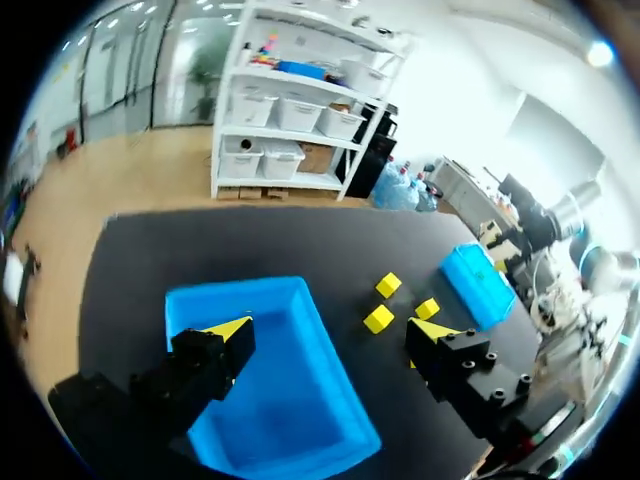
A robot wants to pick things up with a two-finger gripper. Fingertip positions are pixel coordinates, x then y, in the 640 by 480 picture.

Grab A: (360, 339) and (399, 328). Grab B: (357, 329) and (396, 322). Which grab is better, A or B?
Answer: B

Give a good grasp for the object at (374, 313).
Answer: [[366, 304], [388, 338]]

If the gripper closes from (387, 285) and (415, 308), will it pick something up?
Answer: No

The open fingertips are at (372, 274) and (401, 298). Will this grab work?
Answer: Yes

